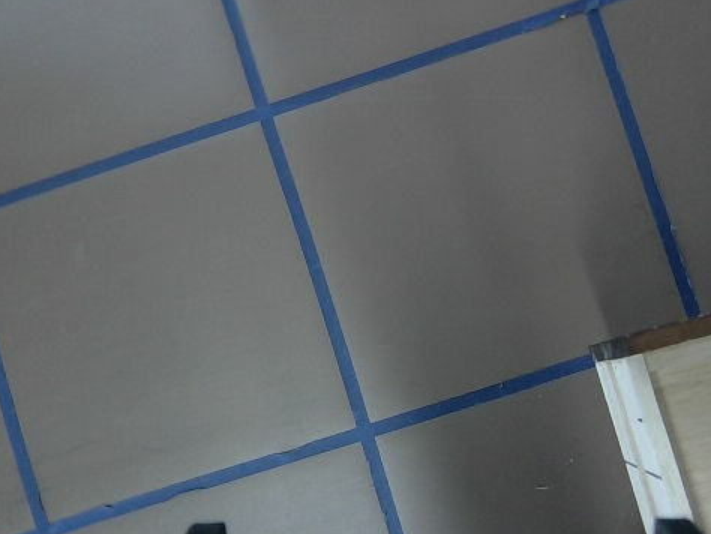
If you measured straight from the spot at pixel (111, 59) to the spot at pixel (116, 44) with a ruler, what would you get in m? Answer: 0.012
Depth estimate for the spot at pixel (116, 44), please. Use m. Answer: 0.522
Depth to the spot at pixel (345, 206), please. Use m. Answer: 0.498
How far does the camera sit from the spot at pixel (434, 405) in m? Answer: 0.483
